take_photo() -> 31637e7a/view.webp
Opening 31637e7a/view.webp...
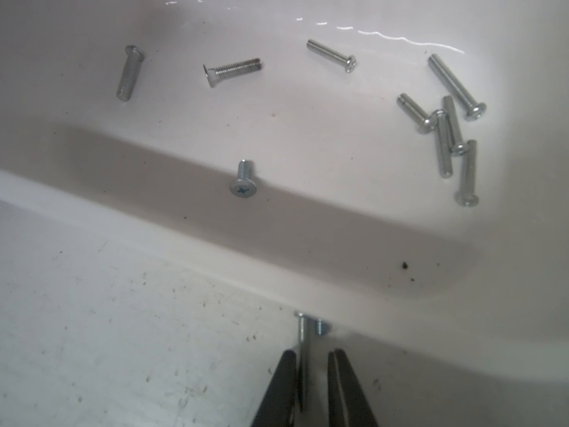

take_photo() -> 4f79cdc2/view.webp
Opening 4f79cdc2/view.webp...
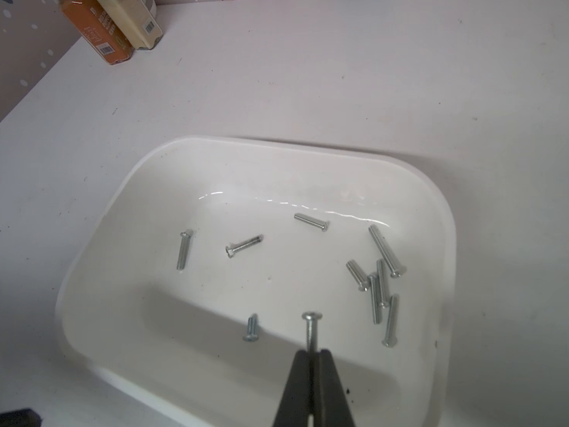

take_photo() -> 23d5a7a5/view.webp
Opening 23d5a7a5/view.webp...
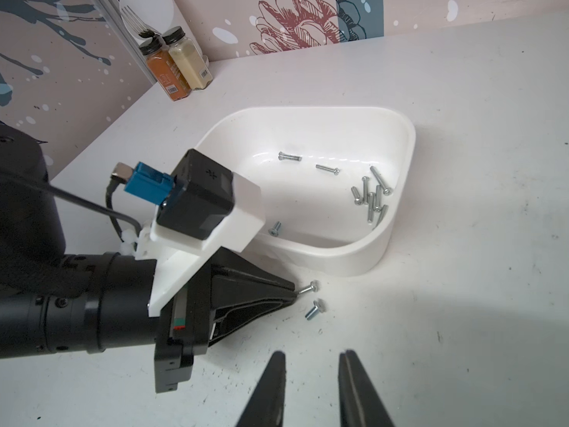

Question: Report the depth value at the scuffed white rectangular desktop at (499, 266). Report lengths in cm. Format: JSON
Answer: {"result_cm": 19.6}

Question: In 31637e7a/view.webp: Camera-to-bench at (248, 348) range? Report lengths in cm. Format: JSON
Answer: {"result_cm": 10.4}

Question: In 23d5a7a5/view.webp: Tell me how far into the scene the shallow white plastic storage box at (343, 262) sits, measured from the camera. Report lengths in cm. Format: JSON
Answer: {"result_cm": 19.9}

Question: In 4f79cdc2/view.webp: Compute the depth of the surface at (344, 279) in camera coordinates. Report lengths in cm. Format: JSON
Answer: {"result_cm": 20.4}

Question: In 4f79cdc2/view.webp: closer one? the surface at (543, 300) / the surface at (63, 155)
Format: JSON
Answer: {"result": "surface at (543, 300)"}

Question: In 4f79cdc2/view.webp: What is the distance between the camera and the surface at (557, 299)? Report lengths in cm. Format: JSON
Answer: {"result_cm": 16.0}

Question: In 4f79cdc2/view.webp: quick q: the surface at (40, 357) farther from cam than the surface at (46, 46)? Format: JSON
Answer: {"result": false}

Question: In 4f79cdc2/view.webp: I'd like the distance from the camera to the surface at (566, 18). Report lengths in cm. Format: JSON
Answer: {"result_cm": 26.1}

